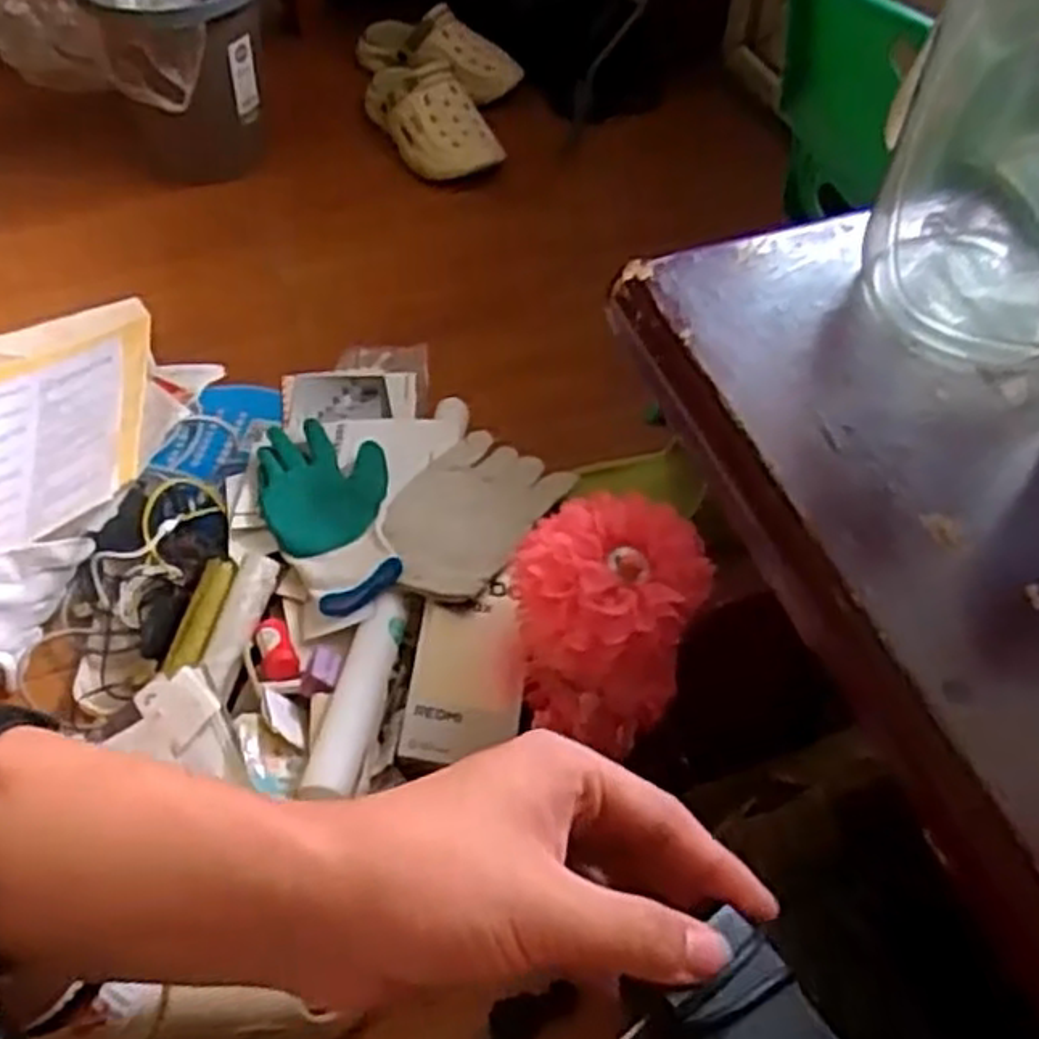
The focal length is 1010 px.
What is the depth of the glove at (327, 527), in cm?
94.7
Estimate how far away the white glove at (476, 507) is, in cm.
97.0
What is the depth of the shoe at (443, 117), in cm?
145.8
